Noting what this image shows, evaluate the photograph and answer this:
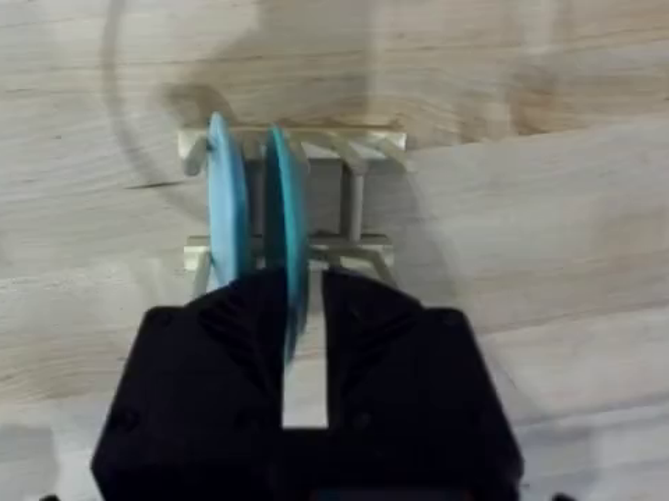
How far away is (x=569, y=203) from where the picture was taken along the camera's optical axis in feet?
1.102

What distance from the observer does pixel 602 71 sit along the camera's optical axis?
1.003ft

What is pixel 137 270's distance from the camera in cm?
30.8

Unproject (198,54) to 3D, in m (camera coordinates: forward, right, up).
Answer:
(0.268, -0.073, 0.105)

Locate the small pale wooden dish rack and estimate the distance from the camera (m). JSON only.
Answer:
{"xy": [358, 195], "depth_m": 0.303}

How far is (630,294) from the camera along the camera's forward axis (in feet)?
1.215

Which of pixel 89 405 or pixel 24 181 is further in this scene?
pixel 89 405

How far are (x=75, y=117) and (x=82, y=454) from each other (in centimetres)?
23.6

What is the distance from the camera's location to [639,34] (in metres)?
0.301

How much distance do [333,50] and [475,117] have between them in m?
0.093

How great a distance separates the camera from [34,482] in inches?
13.97

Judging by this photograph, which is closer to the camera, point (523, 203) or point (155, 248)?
point (155, 248)

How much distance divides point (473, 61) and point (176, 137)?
0.173 meters

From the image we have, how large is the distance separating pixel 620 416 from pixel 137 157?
0.403m

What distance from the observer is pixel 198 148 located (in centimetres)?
26.8

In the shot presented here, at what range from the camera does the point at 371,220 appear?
0.320 meters

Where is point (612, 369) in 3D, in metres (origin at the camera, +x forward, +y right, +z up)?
(0.394, 0.206, -0.089)

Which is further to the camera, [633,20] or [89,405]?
[89,405]
